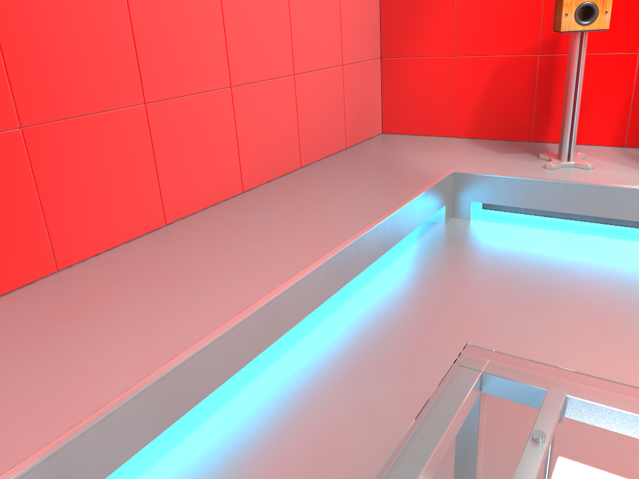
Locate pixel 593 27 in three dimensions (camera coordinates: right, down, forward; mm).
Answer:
(1236, -957, 2499)

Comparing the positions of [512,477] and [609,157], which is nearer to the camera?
[512,477]

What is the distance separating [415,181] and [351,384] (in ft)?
4.35

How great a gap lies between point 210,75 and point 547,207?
1669 millimetres

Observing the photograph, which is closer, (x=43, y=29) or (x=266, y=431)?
(x=266, y=431)

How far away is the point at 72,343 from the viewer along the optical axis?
1474 millimetres

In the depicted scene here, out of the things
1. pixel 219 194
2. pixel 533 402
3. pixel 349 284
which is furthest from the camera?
pixel 219 194

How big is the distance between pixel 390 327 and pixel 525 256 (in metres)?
0.84

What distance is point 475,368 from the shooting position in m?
0.53

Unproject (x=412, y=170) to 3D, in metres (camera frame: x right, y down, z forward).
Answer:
(0.48, -0.36, 2.89)

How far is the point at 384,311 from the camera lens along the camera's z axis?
2.03 metres

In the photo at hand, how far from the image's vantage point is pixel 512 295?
2.09 m

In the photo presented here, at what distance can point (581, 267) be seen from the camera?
227 centimetres

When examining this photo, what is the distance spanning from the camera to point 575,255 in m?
2.39

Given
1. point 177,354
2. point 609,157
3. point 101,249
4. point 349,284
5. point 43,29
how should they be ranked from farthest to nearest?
1. point 609,157
2. point 349,284
3. point 101,249
4. point 43,29
5. point 177,354

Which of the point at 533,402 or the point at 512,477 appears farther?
the point at 533,402

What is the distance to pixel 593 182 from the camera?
8.21 ft

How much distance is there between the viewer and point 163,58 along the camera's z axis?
217cm

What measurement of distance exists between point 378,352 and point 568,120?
1.67m

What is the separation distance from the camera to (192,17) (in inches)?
89.0

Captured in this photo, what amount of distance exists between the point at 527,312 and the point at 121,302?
4.50 ft

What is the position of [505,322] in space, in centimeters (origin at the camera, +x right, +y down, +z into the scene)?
(64, 29, 191)

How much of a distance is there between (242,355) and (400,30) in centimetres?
268
